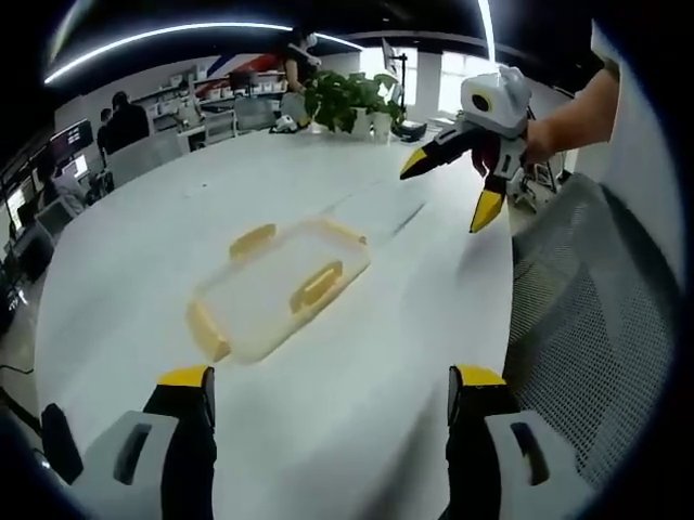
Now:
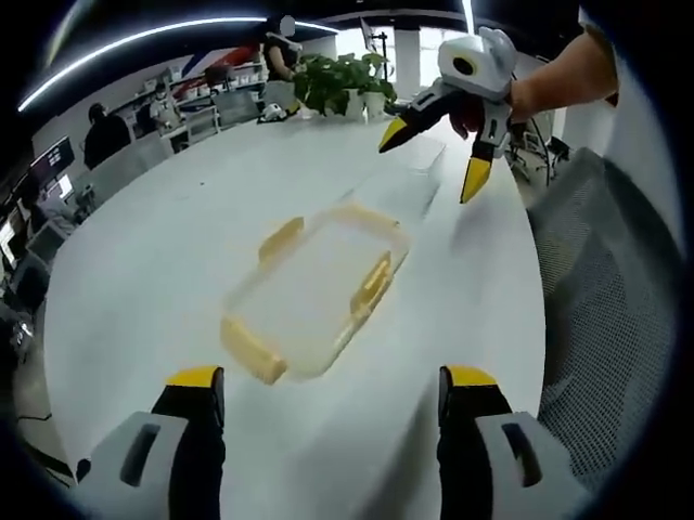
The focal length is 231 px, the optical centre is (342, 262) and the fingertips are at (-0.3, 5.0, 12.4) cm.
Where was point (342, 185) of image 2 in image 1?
[328, 200]
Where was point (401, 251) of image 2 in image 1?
[359, 263]
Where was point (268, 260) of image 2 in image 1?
[238, 258]
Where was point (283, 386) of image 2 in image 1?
[225, 365]
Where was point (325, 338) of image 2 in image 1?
[269, 331]
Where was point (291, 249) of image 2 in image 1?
[262, 252]
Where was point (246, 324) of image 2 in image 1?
[208, 309]
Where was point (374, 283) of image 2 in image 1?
[315, 287]
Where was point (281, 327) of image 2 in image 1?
[235, 316]
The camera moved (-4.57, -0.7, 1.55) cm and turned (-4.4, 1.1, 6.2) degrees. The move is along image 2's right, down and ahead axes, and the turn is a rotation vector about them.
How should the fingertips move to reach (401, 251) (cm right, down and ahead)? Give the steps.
Same point in image 1: (359, 263)
Lens distortion: small
With the camera's turn undone = (359, 263) rotated by (4.4, -1.1, -6.2) degrees = (354, 244)
Parallax in x = 354 - 401 = -47 px
Pixels from centre = 354 - 342 = 12 px
Depth = (focal length · move right - pixels from centre · move ahead) / parallax = (231 · (-4.57) - 12 · 1.55) / (-47) = (-1055.67 - 18.6) / (-47) = -1074.27 / (-47) = 22.9 cm
Right of the camera ≈ 6.1 cm
Down from the camera ≈ -1.1 cm
Offset = (right, down, depth) - fingertips = (6.1, -1.1, 22.9) - (-0.3, 5.0, 12.4) = (6.4, -6.1, 10.5) cm
Is that point where the fingertips would close? no
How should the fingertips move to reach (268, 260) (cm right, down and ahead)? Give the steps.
Same point in image 1: (238, 258)
Lens distortion: too large to triangulate
Depth ≈ 21.0 cm
Right of the camera ≈ -7.0 cm
Down from the camera ≈ -0.2 cm
Offset = (right, down, depth) - fingertips = (-7.0, -0.2, 21.0) - (-0.3, 5.0, 12.4) = (-6.7, -5.2, 8.6) cm
Is that point where the fingertips would close? no
